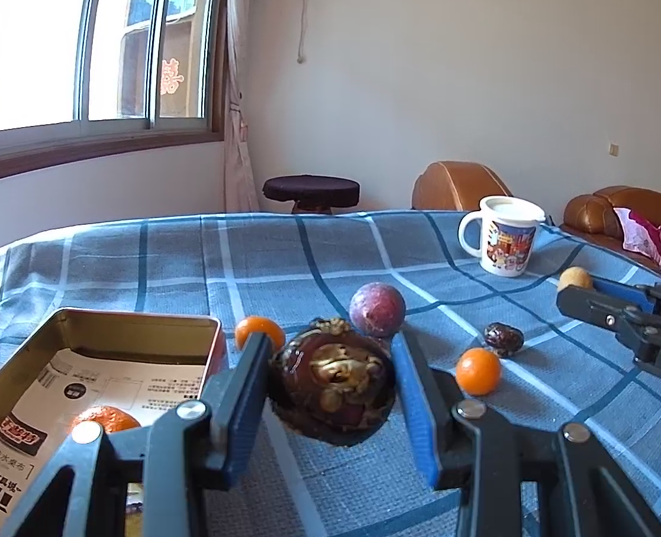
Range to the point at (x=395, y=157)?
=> 97.6 in
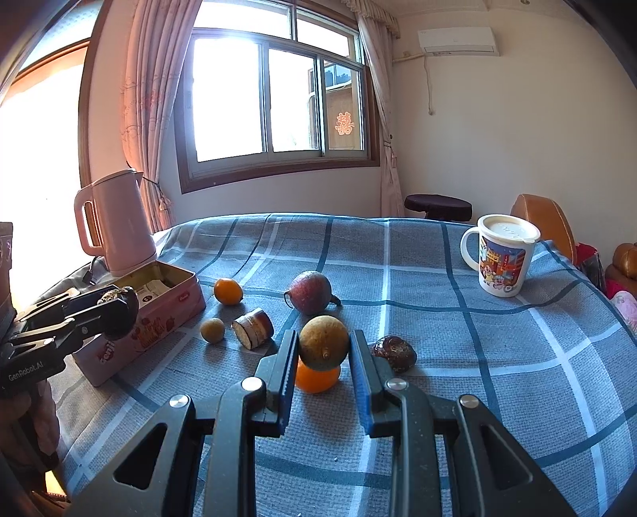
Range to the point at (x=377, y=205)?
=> 94.6 in
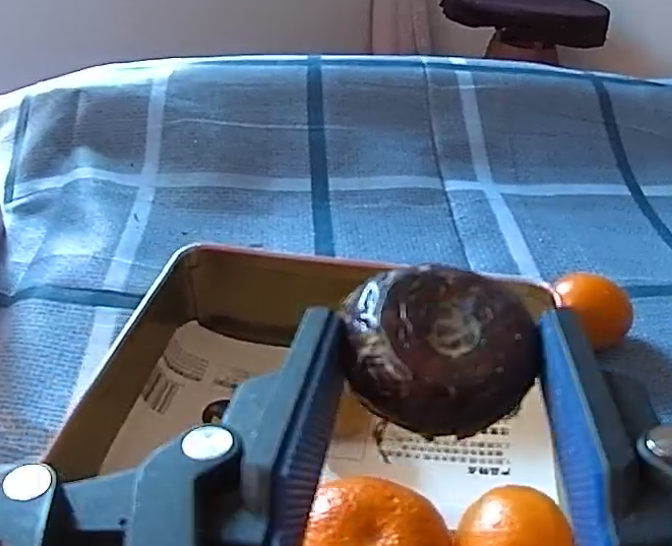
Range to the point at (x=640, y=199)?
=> 14.9 in
